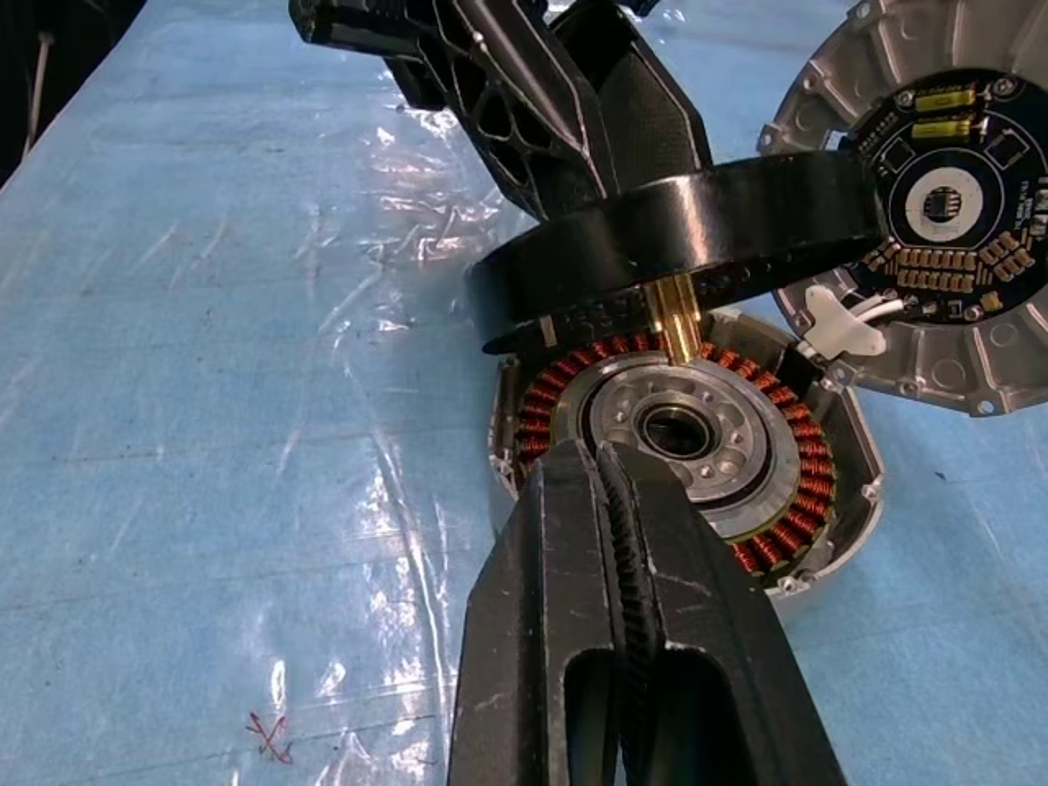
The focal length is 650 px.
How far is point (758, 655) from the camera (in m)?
0.06
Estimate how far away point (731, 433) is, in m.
0.15
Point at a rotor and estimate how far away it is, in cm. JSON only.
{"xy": [688, 246], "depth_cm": 9.1}
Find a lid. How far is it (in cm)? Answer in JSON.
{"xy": [950, 197], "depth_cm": 13.4}
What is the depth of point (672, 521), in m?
0.07
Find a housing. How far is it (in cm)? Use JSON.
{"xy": [688, 442], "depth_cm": 15.1}
